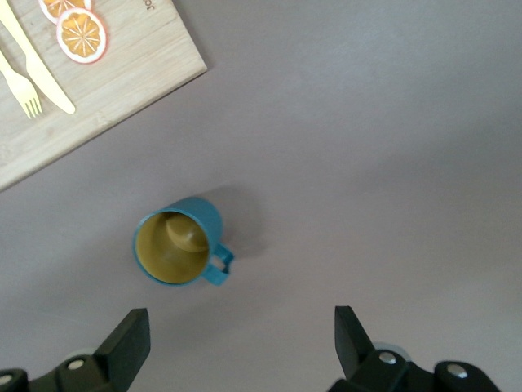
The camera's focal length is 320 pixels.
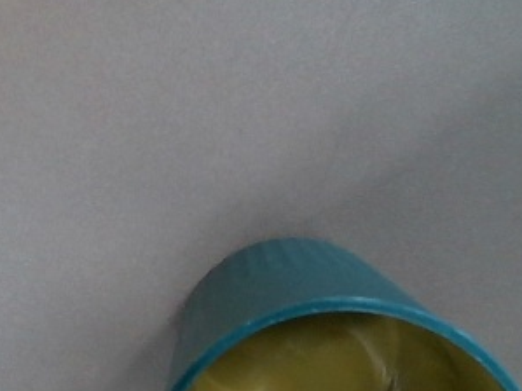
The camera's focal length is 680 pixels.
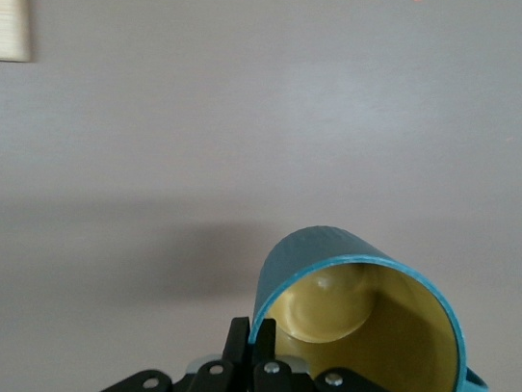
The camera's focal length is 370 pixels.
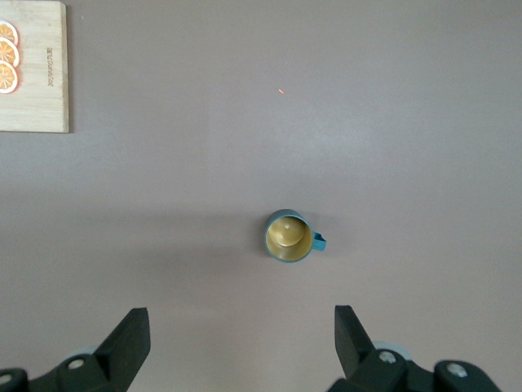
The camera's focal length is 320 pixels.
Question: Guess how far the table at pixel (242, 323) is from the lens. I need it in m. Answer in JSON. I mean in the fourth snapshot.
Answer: {"answer_m": 0.638}

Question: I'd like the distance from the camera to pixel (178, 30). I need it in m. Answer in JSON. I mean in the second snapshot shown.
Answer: {"answer_m": 0.222}

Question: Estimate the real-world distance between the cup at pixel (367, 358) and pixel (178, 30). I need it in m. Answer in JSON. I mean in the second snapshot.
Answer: {"answer_m": 0.126}

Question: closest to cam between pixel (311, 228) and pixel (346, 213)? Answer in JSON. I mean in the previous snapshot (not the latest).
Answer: {"answer": "pixel (311, 228)"}

